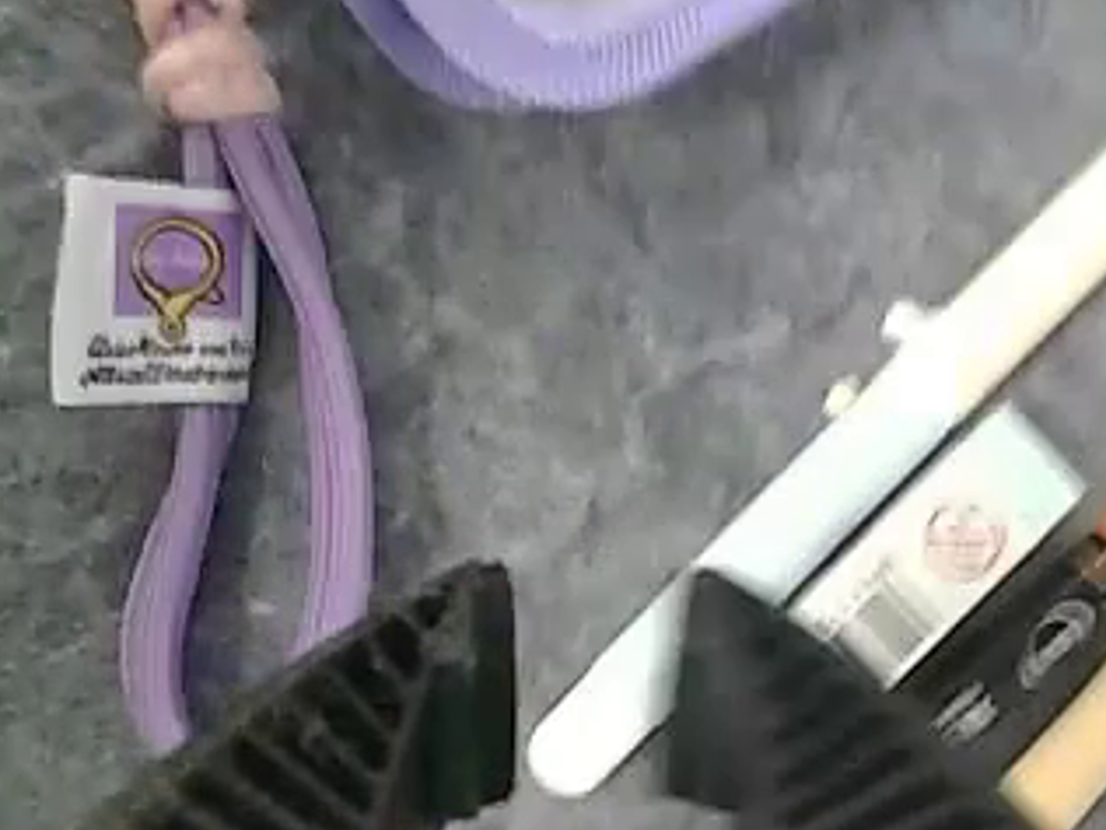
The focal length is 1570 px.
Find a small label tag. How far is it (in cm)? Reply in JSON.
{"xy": [155, 260], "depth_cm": 21.6}
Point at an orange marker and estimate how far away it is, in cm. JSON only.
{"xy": [995, 688], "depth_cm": 20.4}
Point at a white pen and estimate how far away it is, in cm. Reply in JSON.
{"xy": [974, 341], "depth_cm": 21.1}
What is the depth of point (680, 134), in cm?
22.1
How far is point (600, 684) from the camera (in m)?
0.21
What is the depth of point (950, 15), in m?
0.22
